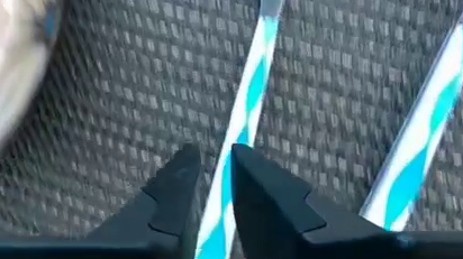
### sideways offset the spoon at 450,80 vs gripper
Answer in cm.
right by 7.7

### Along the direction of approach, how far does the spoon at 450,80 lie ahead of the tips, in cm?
2.1

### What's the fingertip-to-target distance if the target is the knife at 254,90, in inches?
1.4

